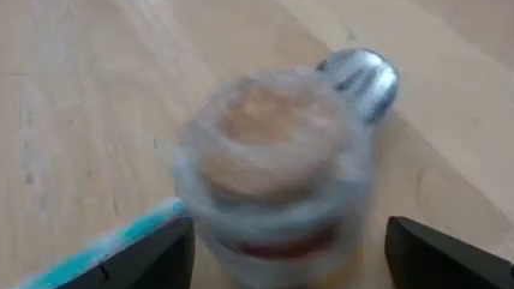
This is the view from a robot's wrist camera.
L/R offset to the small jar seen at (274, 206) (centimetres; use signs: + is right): -0.6
